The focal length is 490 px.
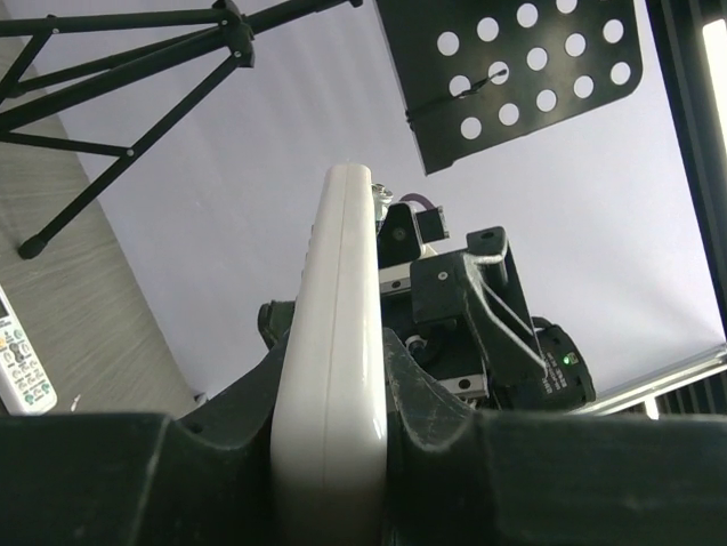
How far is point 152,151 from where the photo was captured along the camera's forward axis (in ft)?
2.449

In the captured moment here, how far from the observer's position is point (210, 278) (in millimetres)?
797

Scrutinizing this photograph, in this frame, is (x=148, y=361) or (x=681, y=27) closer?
(x=148, y=361)

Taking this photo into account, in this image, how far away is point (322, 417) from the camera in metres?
0.069

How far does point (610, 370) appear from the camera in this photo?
3.015 ft

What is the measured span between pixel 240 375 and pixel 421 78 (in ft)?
1.887

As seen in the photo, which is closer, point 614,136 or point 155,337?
point 155,337

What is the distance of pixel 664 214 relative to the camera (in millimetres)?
880

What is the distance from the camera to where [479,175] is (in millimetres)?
828

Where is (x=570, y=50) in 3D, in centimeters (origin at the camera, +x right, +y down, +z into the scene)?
(21.4, -23.1, 51.7)

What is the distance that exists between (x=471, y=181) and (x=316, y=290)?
77.1 cm

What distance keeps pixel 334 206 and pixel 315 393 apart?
0.244 ft

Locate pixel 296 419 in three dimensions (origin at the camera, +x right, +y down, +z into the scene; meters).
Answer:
(-0.010, 0.021, 0.069)

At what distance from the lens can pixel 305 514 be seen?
0.068 m

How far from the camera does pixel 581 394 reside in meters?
0.315

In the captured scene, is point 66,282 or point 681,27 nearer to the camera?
point 66,282

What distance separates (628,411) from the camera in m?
0.941

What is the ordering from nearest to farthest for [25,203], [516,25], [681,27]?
[516,25]
[25,203]
[681,27]

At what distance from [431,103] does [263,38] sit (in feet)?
1.211

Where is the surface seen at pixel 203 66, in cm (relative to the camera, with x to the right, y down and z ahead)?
(-24.1, -31.0, 72.9)

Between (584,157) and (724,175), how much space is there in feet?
6.445

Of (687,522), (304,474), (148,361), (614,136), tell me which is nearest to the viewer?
(687,522)

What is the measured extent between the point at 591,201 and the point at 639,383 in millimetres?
352
